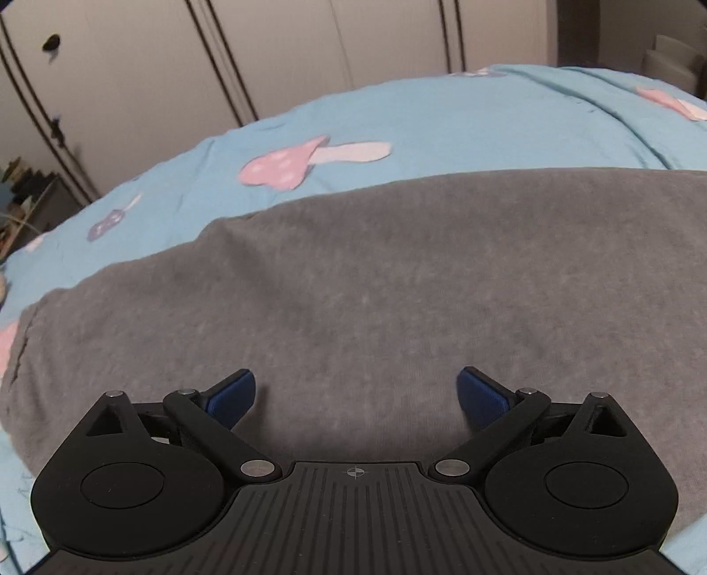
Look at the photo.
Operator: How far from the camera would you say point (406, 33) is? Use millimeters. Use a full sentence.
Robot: Point (406, 33) is at a depth of 922 mm.
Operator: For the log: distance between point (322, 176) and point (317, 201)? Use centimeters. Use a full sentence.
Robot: The distance from point (322, 176) to point (317, 201) is 6.2 cm.
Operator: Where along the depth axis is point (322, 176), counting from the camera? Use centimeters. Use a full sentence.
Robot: The z-distance from the camera to point (322, 176) is 27.6 cm.
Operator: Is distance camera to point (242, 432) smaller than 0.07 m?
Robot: nope
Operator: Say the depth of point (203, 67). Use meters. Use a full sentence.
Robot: The camera is separated from point (203, 67) by 0.906 m.
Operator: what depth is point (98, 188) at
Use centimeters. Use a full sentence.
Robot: Looking through the camera, point (98, 188) is about 117.7 cm away.
